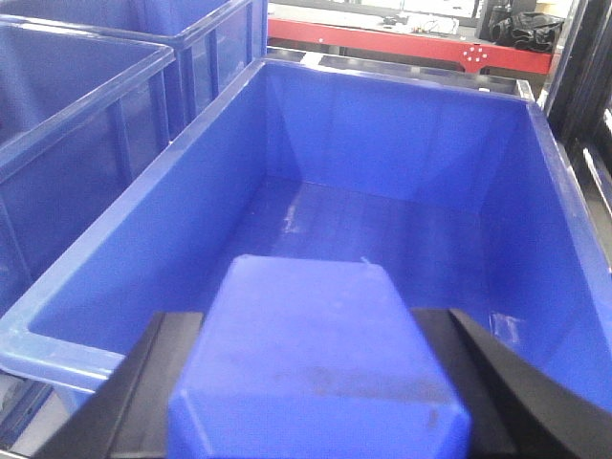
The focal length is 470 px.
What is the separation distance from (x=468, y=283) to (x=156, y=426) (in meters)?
0.517

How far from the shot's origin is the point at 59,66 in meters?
0.687

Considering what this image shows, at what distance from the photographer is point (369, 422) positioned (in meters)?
0.061

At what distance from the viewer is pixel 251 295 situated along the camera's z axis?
3.59 inches

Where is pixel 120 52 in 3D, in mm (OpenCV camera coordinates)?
(-255, -223, 656)

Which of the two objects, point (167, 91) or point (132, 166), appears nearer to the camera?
point (132, 166)

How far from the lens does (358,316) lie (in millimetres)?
85

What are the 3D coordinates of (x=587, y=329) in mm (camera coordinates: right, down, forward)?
(183, 75, 312)

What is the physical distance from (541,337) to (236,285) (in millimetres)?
359

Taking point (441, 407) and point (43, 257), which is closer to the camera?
point (441, 407)

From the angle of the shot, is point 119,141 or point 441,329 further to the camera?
point 119,141

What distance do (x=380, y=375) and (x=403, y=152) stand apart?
22.92 inches

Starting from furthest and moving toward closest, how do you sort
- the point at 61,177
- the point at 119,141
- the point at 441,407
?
the point at 119,141, the point at 61,177, the point at 441,407

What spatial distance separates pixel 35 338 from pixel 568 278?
35.2 centimetres

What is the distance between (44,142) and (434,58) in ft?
4.010

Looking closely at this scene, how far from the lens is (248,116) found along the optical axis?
0.570 metres

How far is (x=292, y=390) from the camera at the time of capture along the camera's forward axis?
0.065m

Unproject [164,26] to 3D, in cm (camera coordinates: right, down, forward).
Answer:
(-30.0, -40.0, 101.5)

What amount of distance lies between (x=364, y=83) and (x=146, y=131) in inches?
11.28

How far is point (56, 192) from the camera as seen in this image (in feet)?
1.553

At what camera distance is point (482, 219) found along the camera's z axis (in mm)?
626

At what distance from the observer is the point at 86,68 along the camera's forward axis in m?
0.680

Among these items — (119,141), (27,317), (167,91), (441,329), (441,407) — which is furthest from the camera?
(167,91)
